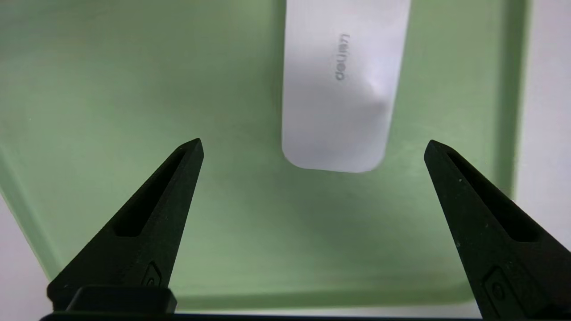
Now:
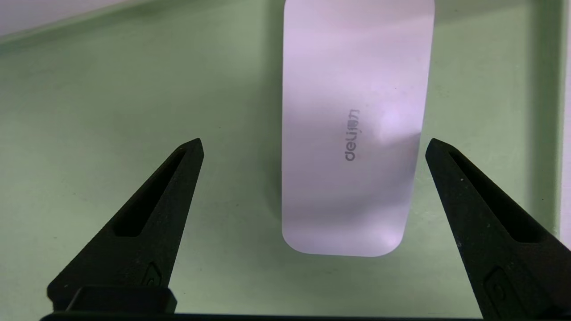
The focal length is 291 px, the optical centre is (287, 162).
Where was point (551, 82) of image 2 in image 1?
[523, 23]
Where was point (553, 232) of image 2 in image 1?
[516, 162]
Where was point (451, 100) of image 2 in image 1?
[434, 39]
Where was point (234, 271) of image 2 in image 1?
[241, 187]
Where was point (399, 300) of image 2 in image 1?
[380, 220]
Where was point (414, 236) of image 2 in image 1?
[396, 162]
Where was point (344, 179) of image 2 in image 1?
[334, 97]
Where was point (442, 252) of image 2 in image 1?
[420, 178]
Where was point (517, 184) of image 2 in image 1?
[489, 118]
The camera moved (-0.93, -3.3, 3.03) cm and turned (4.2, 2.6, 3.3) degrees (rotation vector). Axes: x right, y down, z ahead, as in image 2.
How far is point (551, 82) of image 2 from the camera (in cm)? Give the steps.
Match in image 1: (523, 23)
Lens distortion: small
With the camera's turn undone = (523, 23) rotated by (-4.2, -2.6, -3.3) degrees = (488, 40)
Shift in x = 488 − 551 = -63 px
Pixels from centre = 488 − 287 = 201 px
Depth = (focal length × move right − pixels from centre × move ahead) / shift = (291 × (-0.93) − 201 × 3.03) / (-63) = (-270.63 − 609.03) / (-63) = -879.66 / (-63) = 14.0 cm
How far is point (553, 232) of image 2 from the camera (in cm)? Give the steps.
Match in image 1: (516, 162)
Lens distortion: small
With the camera's turn undone = (516, 162) rotated by (-4.2, -2.6, -3.3) degrees = (496, 171)
Shift in y = 171 − 232 = -61 px
Pixels from centre = 171 − 162 = 9 px
Depth = (focal length × move down − pixels from centre × move ahead) / shift = (291 × (-3.3) − 9 × 3.03) / (-61) = (-960.3 − 27.27) / (-61) = -987.57 / (-61) = 16.2 cm
